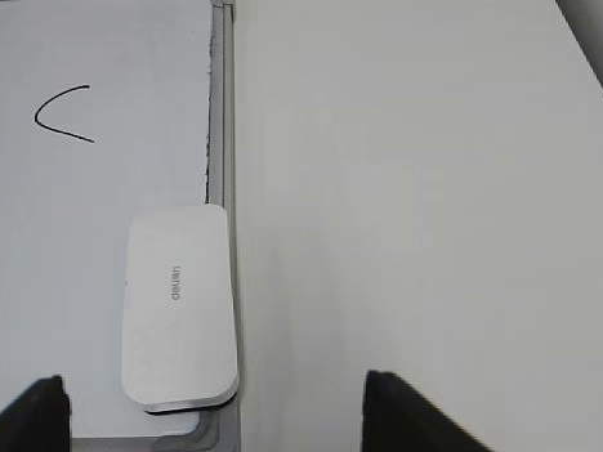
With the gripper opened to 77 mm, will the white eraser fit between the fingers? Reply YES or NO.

YES

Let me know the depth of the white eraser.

around 330 mm

